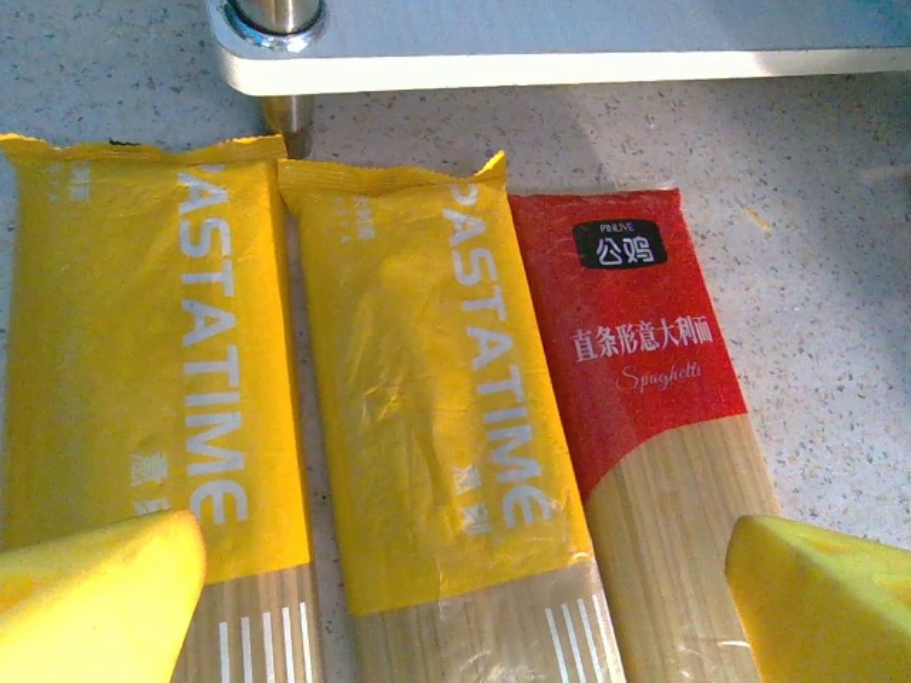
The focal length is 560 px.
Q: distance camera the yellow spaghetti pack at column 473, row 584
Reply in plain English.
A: The yellow spaghetti pack at column 473, row 584 is at a depth of 17.1 cm.
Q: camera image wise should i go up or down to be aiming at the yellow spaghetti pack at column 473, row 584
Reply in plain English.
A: For the jaws to point directly at the yellow spaghetti pack at column 473, row 584, the camera frame direction is down.
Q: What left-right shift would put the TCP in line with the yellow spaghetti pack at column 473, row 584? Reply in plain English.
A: Measured sideways from the fingers, the position of the yellow spaghetti pack at column 473, row 584 is 0.3 cm right.
